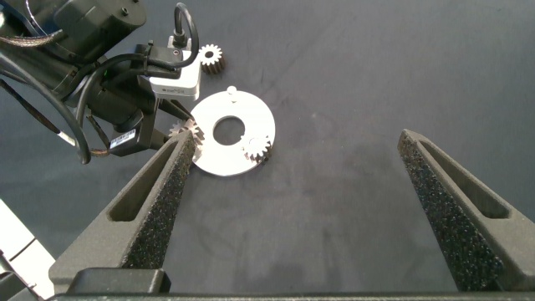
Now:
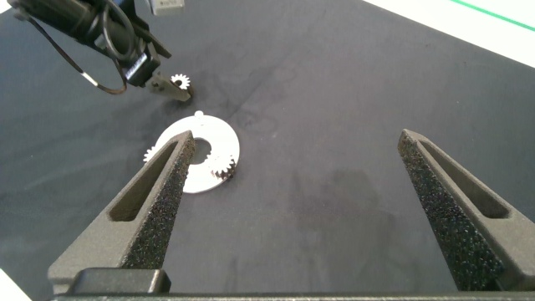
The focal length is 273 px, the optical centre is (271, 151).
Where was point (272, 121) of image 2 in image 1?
[311, 99]
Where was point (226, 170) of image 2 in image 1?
[261, 154]
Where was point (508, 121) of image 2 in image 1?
out of view
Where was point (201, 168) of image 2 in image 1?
[233, 150]
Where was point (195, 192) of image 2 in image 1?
[227, 175]
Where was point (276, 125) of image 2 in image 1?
[316, 104]
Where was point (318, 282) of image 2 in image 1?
[360, 279]
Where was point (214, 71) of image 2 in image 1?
[247, 41]
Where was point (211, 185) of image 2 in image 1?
[245, 168]
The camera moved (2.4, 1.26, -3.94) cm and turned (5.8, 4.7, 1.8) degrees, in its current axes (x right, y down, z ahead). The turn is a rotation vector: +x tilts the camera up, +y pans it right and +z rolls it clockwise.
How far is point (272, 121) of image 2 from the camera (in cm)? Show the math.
Match in image 1: (311, 99)
Lens distortion: small
Corrected for the turn = (311, 99) rotated by (-5.8, -4.7, -1.8) degrees = (287, 127)
Parallax in x = 287 − 272 = 15 px
Pixels from centre = 287 − 271 = 16 px
Depth = (focal length × move right − pixels from centre × move ahead) / parallax = (273 × 2.4 − 16 × (-3.94)) / 15 = (655.2 − (-63.04)) / 15 = 718.24 / 15 = 47.9 cm
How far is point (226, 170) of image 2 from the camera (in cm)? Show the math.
Match in image 1: (261, 154)
Lens distortion: small
Corrected for the turn = (261, 154) rotated by (-5.8, -4.7, -1.8) degrees = (239, 183)
Parallax in x = 239 − 226 = 13 px
Pixels from centre = 239 − 271 = -32 px
Depth = (focal length × move right − pixels from centre × move ahead) / parallax = (273 × 2.4 − (-32) × (-3.94)) / 13 = (655.2 − 126.08) / 13 = 529.12 / 13 = 40.7 cm
